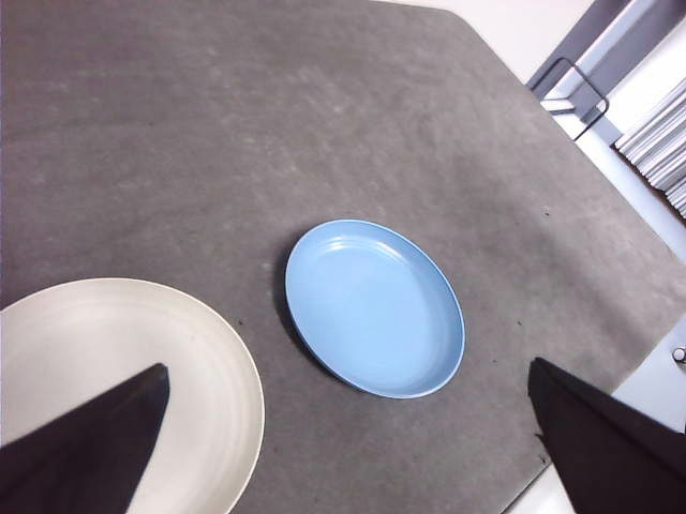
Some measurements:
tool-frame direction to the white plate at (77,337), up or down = down
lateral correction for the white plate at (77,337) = left
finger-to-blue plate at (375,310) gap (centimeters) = 37.6
